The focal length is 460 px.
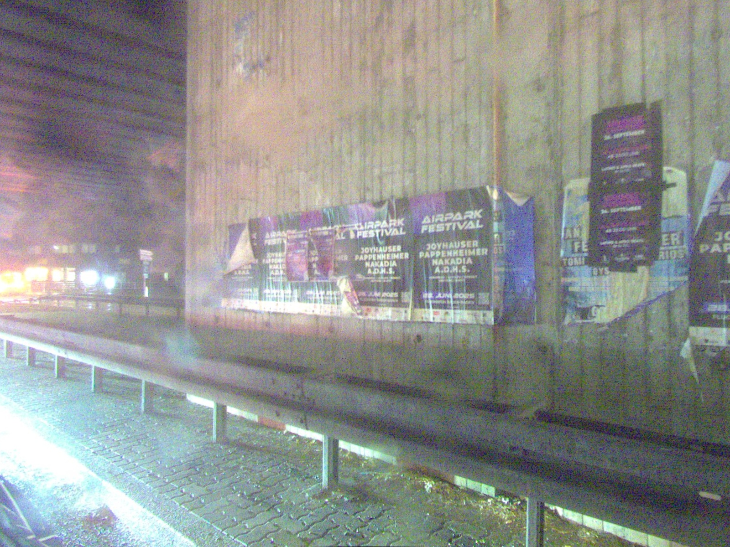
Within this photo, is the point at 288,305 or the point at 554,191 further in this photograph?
the point at 288,305

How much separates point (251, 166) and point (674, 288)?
3.53m

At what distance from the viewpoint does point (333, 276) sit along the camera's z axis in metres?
3.63

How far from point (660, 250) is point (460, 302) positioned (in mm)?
1125

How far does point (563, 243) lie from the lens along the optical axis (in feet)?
8.24

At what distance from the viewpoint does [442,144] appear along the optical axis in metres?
3.00

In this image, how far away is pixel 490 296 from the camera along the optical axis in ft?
8.99

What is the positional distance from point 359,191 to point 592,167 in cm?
163

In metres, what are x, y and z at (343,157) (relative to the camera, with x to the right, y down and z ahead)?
(-0.17, -0.88, 3.54)

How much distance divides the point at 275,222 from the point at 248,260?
1.65 feet

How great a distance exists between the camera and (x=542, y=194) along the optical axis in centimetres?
261

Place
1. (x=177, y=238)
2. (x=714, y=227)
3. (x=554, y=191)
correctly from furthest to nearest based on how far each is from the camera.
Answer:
(x=177, y=238) → (x=554, y=191) → (x=714, y=227)

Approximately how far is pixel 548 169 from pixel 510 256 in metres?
0.53

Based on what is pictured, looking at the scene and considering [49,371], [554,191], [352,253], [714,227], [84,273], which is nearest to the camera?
[714,227]

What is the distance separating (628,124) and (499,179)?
0.72 meters

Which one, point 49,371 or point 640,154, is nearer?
point 640,154

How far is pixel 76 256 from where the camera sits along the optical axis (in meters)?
57.8

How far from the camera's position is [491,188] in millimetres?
2772

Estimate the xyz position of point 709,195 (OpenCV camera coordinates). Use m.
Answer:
(1.58, -0.35, 2.06)

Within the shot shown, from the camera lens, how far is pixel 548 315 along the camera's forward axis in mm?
2583

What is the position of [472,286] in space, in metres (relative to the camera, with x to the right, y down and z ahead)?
(0.67, 0.08, 2.82)

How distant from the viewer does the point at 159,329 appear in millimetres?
13058
